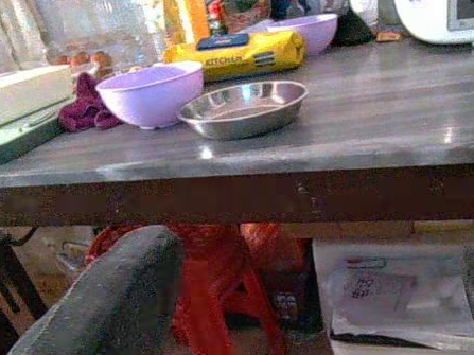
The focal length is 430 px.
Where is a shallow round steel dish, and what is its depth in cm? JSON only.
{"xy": [271, 112], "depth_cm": 45.8}
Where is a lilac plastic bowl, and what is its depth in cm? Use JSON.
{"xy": [146, 96], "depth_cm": 52.7}
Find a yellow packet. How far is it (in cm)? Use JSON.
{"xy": [277, 51], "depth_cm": 71.0}
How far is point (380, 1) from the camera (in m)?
0.904
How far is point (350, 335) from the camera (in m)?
0.857
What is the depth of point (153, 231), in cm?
9.3
